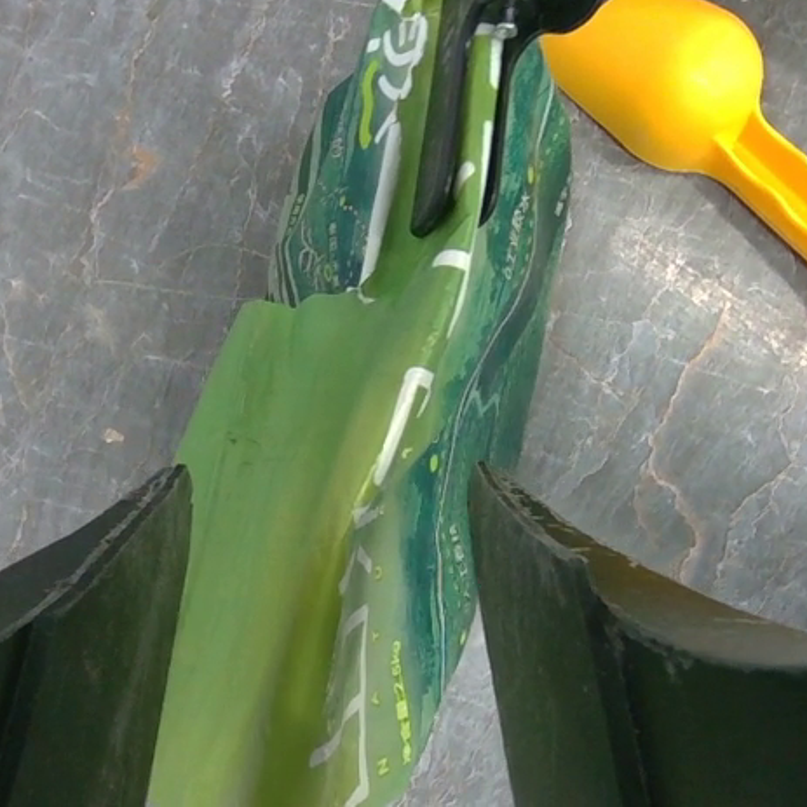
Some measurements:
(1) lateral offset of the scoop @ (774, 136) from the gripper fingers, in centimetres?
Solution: 17.7 cm right
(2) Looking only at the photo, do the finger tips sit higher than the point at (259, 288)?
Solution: no
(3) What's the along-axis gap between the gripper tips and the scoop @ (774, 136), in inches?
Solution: approximately 7.4 in
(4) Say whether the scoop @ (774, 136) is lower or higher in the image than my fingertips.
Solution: higher
